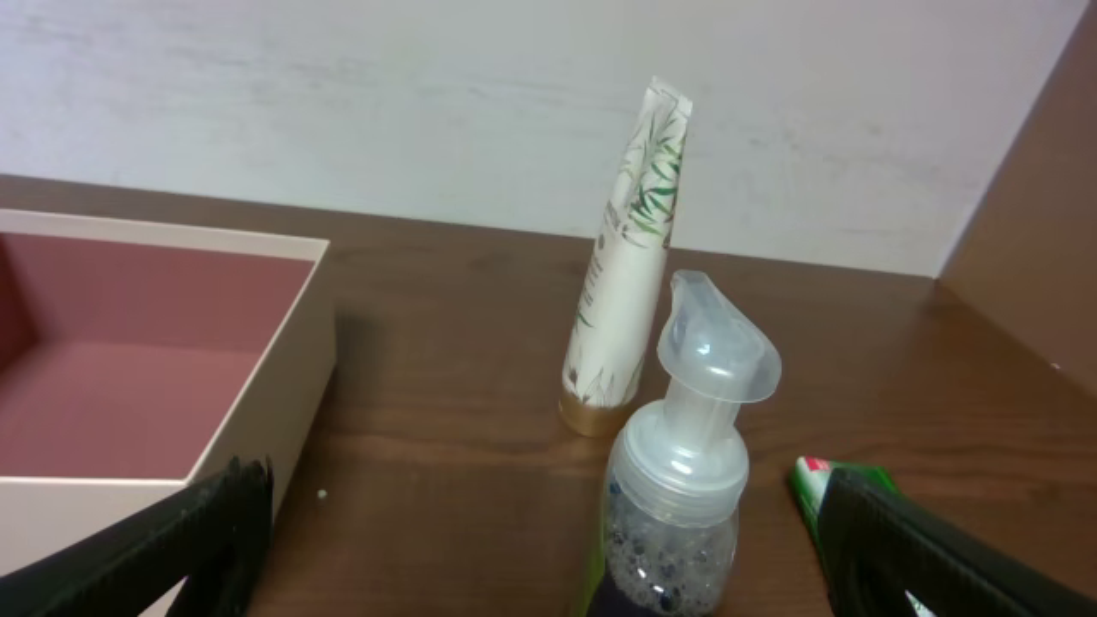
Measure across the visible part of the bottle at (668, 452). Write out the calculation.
True size: about 4.1 cm
Endpoints: (618, 439), (746, 472)
Size in pixels = sqrt((746 - 618)^2 + (472 - 439)^2) = 132 px
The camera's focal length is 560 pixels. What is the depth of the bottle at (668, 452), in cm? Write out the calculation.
Distance from the camera = focal length * true size / size in pixels = 560 * 4.1 / 132 = 17.4 cm
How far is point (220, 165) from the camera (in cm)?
56.6
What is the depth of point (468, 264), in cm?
53.3
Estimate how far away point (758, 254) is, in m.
0.652
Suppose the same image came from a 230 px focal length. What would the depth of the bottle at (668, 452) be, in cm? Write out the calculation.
Distance from the camera = focal length * true size / size in pixels = 230 * 4.1 / 132 = 7.1 cm
